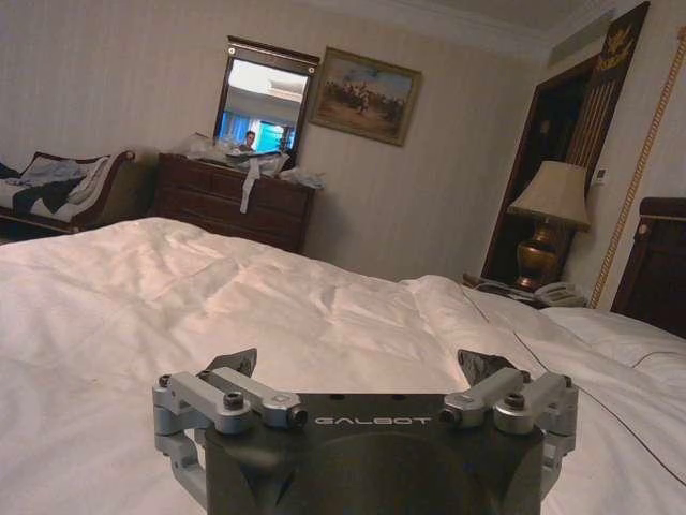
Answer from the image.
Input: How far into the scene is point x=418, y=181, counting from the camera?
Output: approx. 3.64m
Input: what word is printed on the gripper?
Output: galbot
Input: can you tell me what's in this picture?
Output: a tilted view of a bedroom with a big bed covered in white bedding, a wooden dresser with a mirror, a framed painting and a robot gripper in the foreground.
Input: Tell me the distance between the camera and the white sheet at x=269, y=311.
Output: approx. 0.93m
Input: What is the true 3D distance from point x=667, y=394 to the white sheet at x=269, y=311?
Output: approx. 0.81m
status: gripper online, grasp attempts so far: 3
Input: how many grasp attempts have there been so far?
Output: 3 attempts
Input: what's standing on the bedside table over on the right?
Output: a lamp and a telephone
